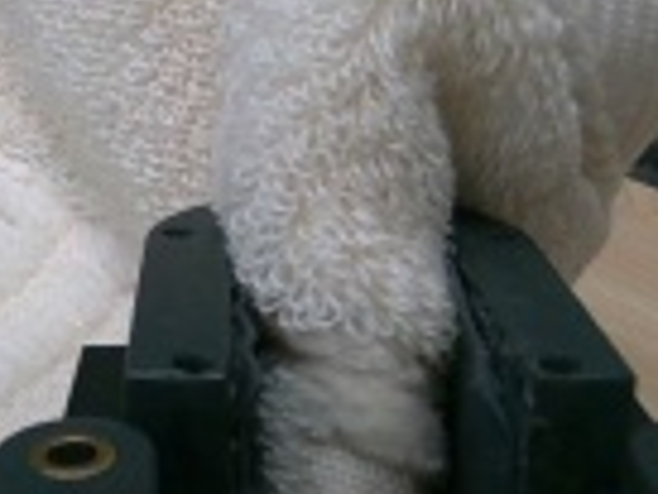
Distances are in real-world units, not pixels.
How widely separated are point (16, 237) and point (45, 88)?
19mm

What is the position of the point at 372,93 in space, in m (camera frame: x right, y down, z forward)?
(0.003, -0.013, 0.089)

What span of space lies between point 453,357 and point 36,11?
2.84 inches

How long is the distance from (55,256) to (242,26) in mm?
44

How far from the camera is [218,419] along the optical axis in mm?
73

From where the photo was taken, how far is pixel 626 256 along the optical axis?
461 millimetres

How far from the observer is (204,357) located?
0.075m

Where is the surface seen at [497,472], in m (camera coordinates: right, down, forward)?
(0.012, 0.017, 0.079)

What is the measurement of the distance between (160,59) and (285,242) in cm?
3.5

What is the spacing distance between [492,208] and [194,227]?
0.028m

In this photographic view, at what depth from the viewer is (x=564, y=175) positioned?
10.1 centimetres

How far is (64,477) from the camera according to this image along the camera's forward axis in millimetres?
64

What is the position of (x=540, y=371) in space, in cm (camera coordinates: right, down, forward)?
(1.4, 0.9, 7.3)

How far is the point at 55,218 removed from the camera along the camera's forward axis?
0.428 feet

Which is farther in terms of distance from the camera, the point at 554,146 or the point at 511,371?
the point at 554,146

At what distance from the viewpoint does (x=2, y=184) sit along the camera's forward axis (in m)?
0.132

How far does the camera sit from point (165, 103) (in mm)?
112

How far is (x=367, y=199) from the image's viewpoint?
87mm
